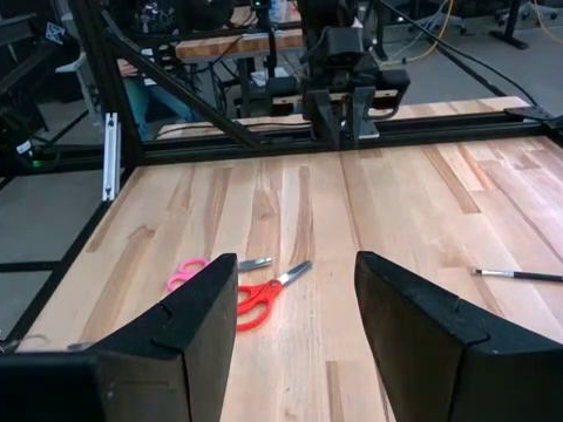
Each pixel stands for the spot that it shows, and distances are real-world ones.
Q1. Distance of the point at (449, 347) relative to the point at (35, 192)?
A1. Around 285.1 centimetres.

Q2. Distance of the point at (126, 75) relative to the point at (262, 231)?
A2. Around 39.9 centimetres.

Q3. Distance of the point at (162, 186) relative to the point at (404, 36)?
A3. Around 429.6 centimetres.

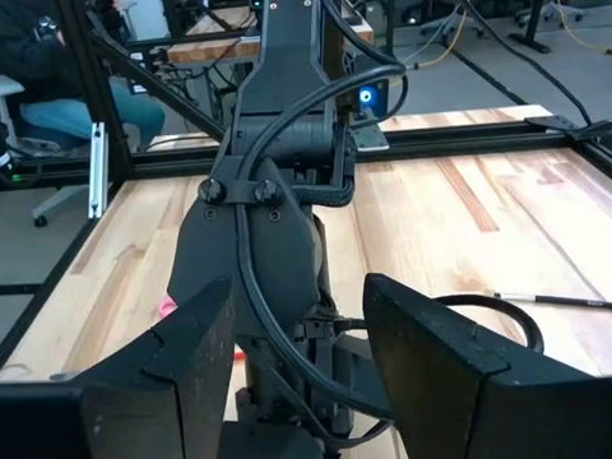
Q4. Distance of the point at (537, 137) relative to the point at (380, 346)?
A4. Around 69.2 centimetres.

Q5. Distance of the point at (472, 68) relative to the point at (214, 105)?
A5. Around 276.8 centimetres.

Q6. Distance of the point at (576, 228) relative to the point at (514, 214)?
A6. Around 6.6 centimetres.

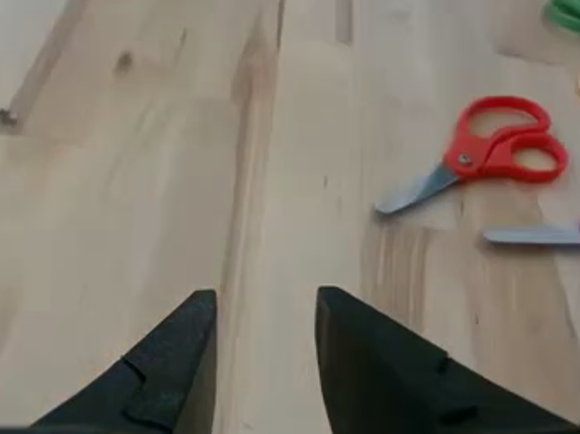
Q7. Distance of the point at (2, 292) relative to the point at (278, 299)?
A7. Around 10.6 centimetres.

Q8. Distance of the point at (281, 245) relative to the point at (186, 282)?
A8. Around 4.4 centimetres.

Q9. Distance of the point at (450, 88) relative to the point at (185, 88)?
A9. Around 14.8 centimetres.

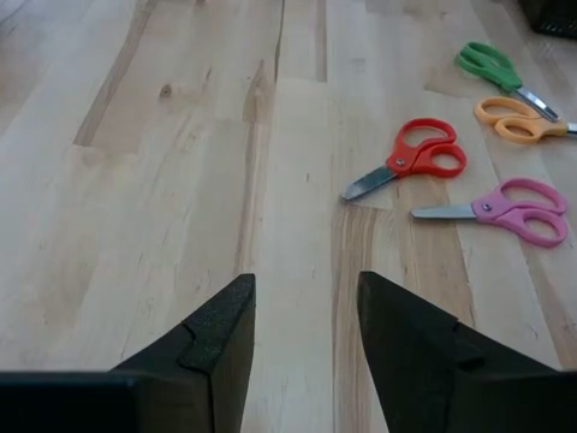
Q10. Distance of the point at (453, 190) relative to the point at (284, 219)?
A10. Around 12.9 centimetres.

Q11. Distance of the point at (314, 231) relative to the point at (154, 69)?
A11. Around 18.8 centimetres.

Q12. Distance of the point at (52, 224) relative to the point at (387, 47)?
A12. Around 33.0 centimetres.

